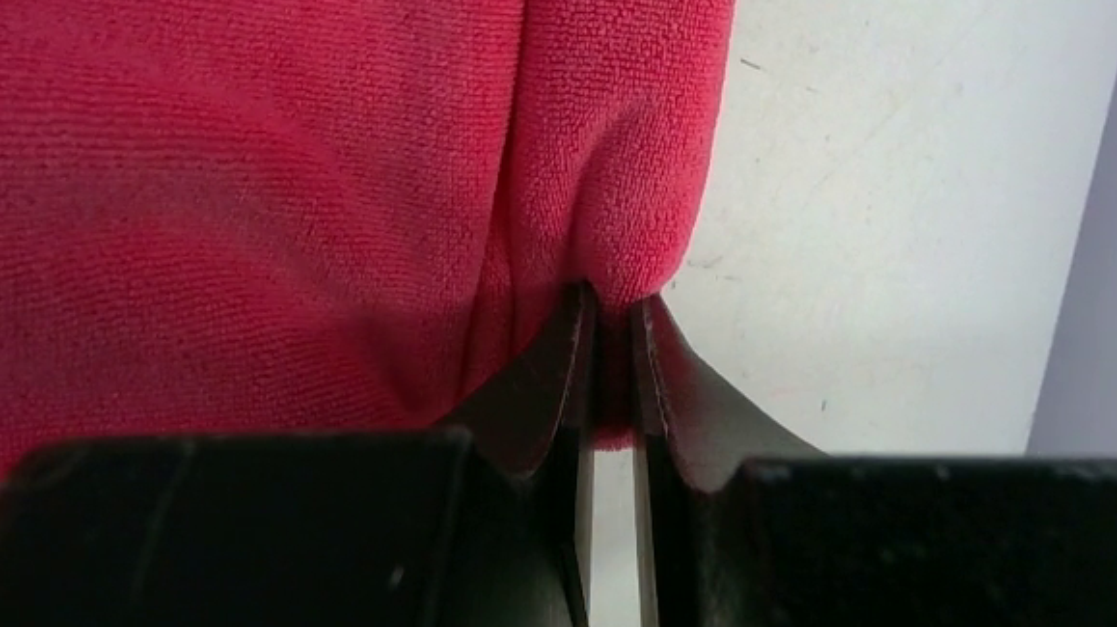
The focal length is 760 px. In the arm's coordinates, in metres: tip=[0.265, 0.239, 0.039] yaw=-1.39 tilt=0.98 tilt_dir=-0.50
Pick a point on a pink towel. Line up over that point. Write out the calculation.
Pink towel: pixel (280, 33)
Going straight down, the gripper lands at: (516, 276)
Offset right in the image ~ -0.057 m
Offset up in the image ~ 0.051 m
Image right, in the arm's axes = (cos(yaw), sin(yaw)) = (cos(-1.39), sin(-1.39)) = (0.180, -0.984)
Image up, in the arm's axes = (-sin(yaw), cos(yaw)) = (0.984, 0.180)
Move = offset right * image right + offset up * image up = -0.057 * (0.180, -0.984) + 0.051 * (0.984, 0.180) = (0.040, 0.065) m
New position = tip + move = (0.265, 0.239) + (0.040, 0.065) = (0.305, 0.304) m
Distance to move = sqrt(0.040**2 + 0.065**2) = 0.076 m
Lined up before the move (within 0.02 m)? 0.076 >= 0.02, so no
